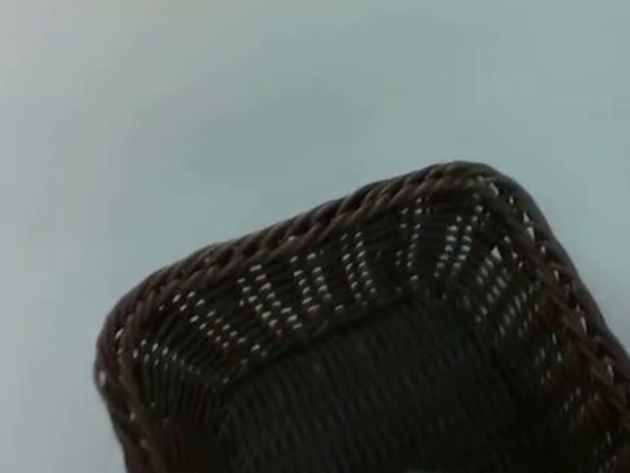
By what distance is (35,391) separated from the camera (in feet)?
1.428

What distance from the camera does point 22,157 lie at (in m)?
0.487

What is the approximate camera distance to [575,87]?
504mm

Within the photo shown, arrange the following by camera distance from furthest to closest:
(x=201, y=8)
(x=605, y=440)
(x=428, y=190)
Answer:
1. (x=201, y=8)
2. (x=428, y=190)
3. (x=605, y=440)

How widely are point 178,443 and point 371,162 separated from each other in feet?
0.582

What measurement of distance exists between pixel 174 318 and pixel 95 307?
0.233 feet

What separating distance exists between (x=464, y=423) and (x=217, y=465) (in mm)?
107

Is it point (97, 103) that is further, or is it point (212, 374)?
point (97, 103)

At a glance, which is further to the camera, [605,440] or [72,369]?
[72,369]

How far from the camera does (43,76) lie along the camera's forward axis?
507 millimetres

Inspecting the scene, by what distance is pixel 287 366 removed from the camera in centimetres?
42.8

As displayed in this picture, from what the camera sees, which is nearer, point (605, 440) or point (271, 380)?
point (605, 440)

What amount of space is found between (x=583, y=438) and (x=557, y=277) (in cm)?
6.7

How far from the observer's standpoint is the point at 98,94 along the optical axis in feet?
1.649

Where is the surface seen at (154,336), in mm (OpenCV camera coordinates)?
(-64, 40, 392)

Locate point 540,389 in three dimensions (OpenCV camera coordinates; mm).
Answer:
(97, 66, 408)

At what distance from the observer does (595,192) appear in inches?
18.78

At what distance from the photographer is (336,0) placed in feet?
1.734

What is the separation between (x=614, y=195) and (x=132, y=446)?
0.265 m

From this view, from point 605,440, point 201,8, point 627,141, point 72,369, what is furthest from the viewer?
point 201,8

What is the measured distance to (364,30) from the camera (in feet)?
1.707

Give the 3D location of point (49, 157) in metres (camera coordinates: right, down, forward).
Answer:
(-0.129, -0.038, 0.487)

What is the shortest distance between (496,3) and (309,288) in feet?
0.693
